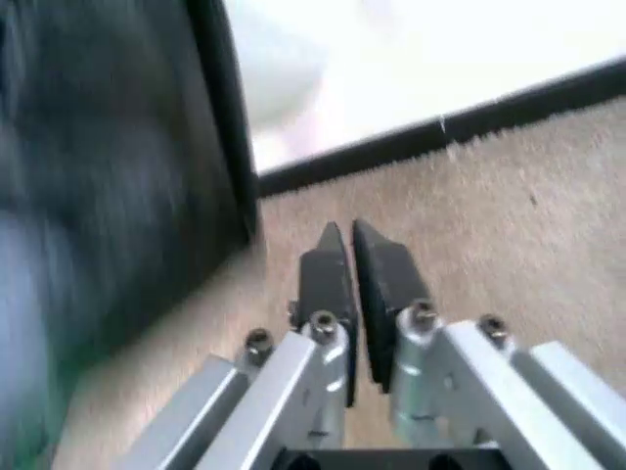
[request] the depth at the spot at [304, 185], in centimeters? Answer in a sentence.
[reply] The spot at [304, 185] lies at roughly 63.2 centimeters from the camera.
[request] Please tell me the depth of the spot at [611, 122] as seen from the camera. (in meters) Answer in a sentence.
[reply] The estimated depth of the spot at [611, 122] from the camera is 0.453 meters.
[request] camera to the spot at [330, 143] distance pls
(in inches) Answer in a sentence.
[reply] The spot at [330, 143] sits 22.3 inches from the camera.
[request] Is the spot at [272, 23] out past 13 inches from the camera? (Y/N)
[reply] Y
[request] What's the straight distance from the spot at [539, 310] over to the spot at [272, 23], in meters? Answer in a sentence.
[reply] Measured point to point, the spot at [539, 310] and the spot at [272, 23] are 0.452 meters apart.
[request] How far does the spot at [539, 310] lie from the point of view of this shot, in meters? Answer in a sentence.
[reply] The spot at [539, 310] has a depth from the camera of 0.399 meters.
